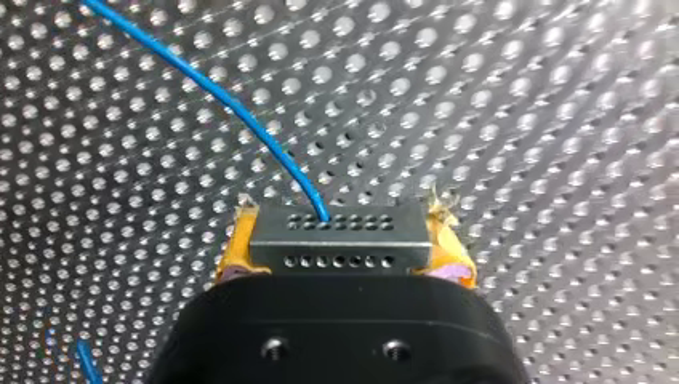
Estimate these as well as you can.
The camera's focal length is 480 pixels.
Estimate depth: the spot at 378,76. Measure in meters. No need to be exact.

Around 0.27 meters

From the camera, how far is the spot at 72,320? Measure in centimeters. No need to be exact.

Around 41 centimeters

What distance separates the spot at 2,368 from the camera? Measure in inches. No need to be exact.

Around 18 inches

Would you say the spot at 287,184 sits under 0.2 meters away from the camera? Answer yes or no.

No

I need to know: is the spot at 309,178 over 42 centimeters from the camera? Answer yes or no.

No

